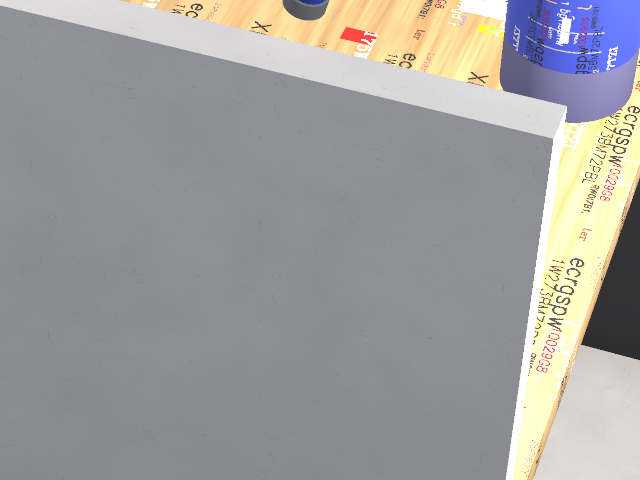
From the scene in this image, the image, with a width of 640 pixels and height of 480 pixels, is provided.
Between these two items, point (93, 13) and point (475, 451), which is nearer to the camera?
point (93, 13)

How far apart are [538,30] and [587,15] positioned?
0.115 ft

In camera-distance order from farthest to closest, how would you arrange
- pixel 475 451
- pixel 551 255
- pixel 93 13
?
pixel 551 255 → pixel 475 451 → pixel 93 13

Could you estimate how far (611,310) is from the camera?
2.231m

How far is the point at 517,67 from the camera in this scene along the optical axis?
1.236 meters

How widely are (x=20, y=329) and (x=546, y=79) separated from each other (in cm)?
46.6

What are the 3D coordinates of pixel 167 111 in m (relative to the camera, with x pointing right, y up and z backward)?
(-0.060, 0.050, -0.757)

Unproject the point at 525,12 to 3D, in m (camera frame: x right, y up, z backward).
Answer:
(0.128, 0.142, -1.205)

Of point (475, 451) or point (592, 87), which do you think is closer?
point (475, 451)

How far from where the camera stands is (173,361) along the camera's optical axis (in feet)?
2.811

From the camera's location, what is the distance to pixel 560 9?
3.885 ft

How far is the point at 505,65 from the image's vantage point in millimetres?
1252

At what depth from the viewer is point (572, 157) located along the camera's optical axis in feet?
3.994

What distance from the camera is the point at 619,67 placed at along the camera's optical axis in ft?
4.010

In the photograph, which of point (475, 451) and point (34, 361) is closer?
point (475, 451)

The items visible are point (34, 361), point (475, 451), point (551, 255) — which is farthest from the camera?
point (551, 255)

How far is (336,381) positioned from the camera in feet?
2.717

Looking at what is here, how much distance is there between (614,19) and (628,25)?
15 millimetres

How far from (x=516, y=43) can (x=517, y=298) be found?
49.3 centimetres

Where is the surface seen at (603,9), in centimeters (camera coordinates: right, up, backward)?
(17.4, 14.1, -118.1)

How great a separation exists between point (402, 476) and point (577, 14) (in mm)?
426

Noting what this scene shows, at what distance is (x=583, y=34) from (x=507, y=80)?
0.077m

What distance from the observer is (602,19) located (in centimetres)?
118.7
